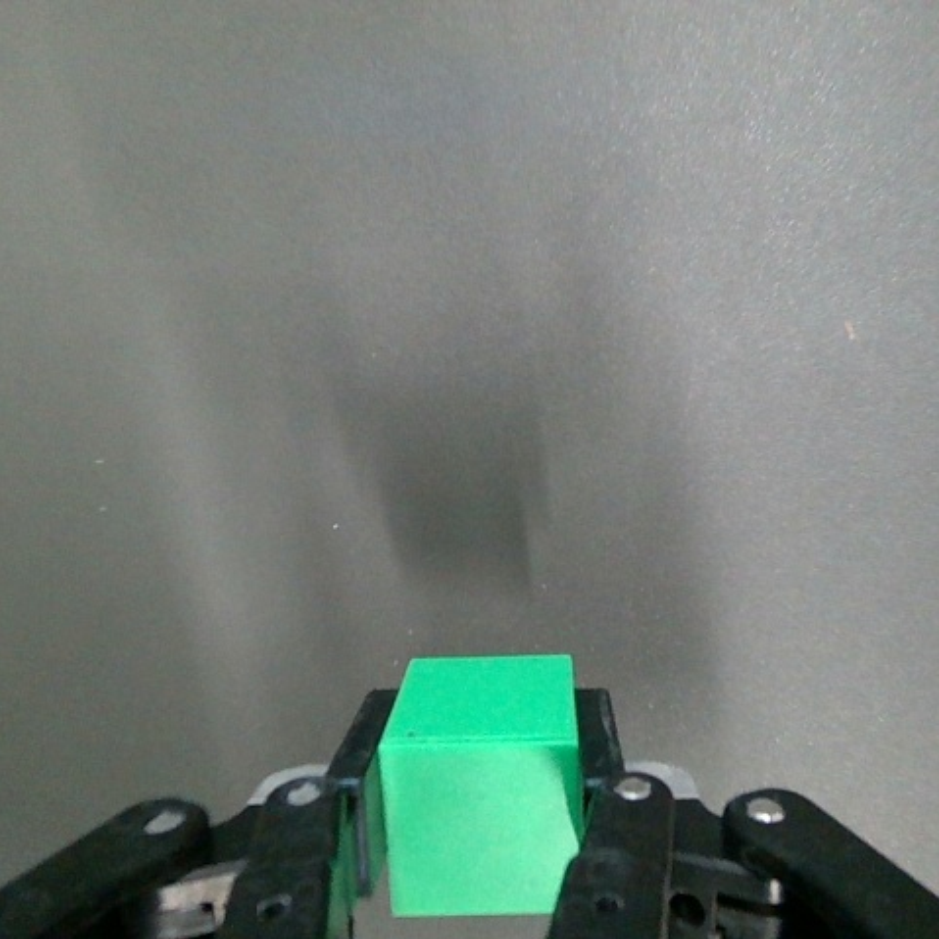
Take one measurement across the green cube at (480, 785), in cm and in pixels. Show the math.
Real span: about 3.4 cm
Opposite edges: (383, 788), (581, 783)
Span in pixels = sqrt((581 - 383)^2 + (788 - 783)^2) = 198 px
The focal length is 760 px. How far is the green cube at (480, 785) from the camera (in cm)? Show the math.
Depth = focal length * real span / span in pixels = 760 * 3.4 / 198 = 13.1 cm
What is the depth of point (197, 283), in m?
0.202
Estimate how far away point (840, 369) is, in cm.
18.8
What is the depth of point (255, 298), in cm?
20.1
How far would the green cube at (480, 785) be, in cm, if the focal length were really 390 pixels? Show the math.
Depth = focal length * real span / span in pixels = 390 * 3.4 / 198 = 6.7 cm
